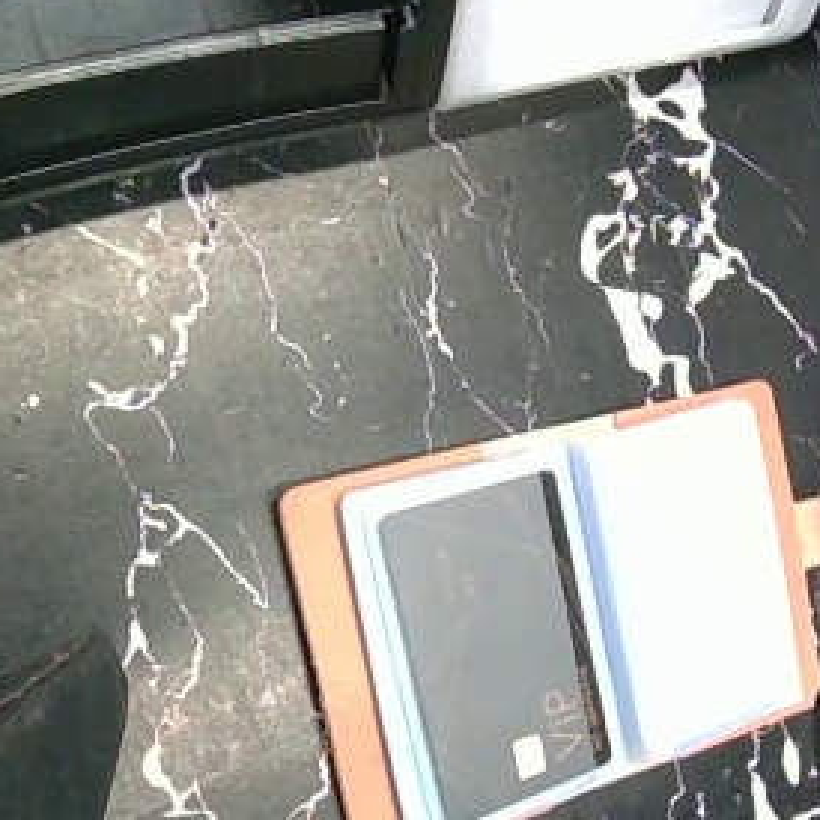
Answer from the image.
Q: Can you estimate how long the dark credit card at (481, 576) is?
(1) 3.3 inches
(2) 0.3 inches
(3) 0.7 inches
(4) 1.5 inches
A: 1
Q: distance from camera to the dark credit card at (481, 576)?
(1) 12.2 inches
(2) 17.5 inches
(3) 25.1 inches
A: 1
